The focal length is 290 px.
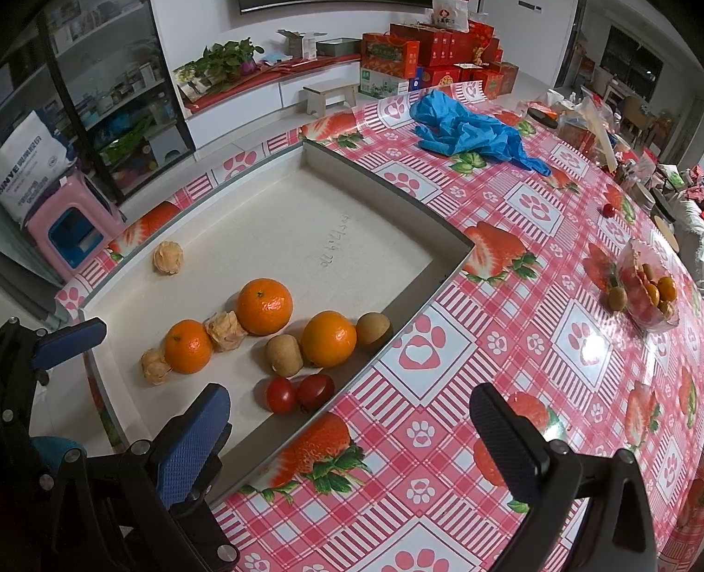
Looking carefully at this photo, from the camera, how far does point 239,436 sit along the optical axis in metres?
0.16

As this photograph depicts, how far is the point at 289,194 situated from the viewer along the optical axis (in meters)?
0.27

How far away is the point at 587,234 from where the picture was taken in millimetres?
274

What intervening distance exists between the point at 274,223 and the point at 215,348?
0.13 m

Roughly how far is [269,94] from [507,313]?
1.60 metres

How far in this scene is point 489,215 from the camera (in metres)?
0.28

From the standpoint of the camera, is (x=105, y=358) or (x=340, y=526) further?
(x=105, y=358)

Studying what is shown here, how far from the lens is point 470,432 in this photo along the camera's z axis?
0.546ft

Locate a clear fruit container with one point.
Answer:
[648, 290]

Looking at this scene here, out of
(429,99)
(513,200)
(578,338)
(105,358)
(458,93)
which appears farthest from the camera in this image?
(458,93)

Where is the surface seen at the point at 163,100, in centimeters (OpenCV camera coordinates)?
(-85.9, -87.9, 89.4)

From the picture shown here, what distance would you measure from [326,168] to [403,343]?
0.19m

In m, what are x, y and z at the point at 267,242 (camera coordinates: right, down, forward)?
(-0.074, -0.039, 0.243)

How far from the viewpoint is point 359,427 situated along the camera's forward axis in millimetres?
170

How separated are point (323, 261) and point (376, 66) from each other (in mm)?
1834

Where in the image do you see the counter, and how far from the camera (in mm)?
[448, 452], 160 mm

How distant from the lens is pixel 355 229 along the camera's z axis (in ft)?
0.82

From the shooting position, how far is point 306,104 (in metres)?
1.46
